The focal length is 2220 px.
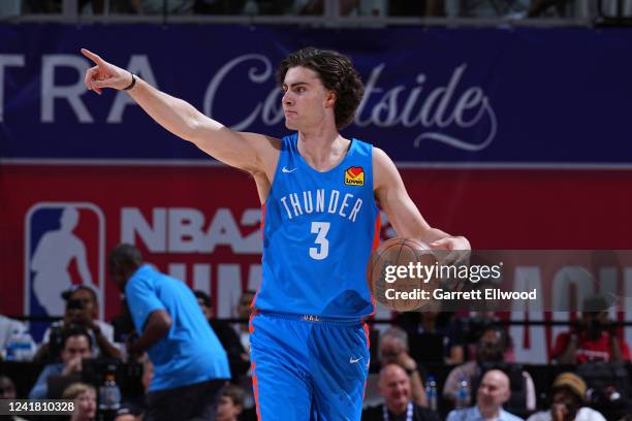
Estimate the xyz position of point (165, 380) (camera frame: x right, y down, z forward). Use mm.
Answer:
(-1111, 1257, 16409)

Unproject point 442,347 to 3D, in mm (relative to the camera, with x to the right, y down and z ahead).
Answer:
(1037, 1122, 18183)

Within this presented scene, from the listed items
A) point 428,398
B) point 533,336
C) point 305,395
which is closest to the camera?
point 305,395

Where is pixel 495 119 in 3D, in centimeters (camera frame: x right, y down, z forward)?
(164, -84, 2031)

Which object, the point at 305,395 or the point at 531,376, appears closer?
the point at 305,395

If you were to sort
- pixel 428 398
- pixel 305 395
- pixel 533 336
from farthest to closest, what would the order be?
1. pixel 533 336
2. pixel 428 398
3. pixel 305 395

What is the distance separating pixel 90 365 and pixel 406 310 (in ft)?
23.9

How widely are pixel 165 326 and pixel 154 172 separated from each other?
4459mm

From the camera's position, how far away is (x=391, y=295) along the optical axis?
9453 mm

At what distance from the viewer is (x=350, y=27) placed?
20.3 metres

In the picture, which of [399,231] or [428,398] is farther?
[428,398]

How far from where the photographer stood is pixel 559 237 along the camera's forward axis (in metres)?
20.4

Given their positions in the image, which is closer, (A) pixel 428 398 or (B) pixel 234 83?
(A) pixel 428 398

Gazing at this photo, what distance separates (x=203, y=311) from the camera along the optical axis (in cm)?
1877

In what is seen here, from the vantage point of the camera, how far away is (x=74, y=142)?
66.3 ft

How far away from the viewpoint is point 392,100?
2017cm

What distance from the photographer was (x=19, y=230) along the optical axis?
20.1m

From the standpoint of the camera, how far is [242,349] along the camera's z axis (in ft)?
60.1

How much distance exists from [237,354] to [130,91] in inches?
342

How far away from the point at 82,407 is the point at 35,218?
484 centimetres

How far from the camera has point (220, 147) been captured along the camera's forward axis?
9.71m

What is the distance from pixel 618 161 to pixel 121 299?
15.5 feet

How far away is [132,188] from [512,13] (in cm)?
400
